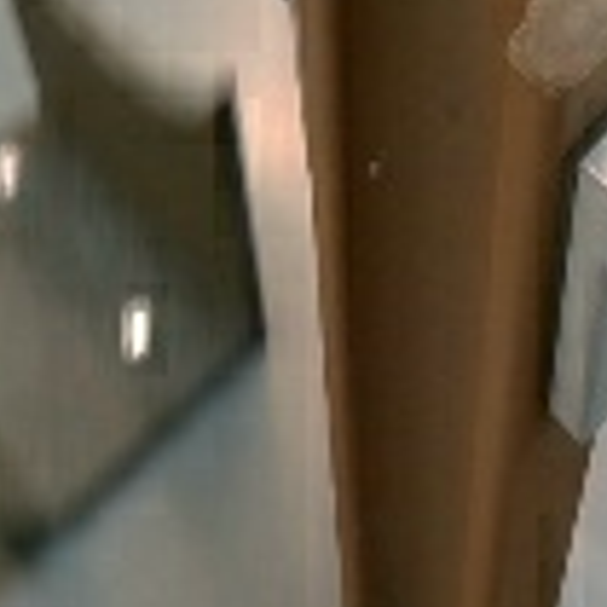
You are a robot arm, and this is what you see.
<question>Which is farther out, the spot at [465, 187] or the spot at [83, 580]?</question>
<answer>The spot at [83, 580].</answer>
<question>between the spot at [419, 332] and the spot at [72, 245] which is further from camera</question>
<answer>The spot at [72, 245].</answer>
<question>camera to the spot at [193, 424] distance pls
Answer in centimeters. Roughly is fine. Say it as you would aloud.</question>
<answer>Twenty-eight centimetres.</answer>
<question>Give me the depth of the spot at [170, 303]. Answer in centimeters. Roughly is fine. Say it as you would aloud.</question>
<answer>Twenty-nine centimetres.</answer>
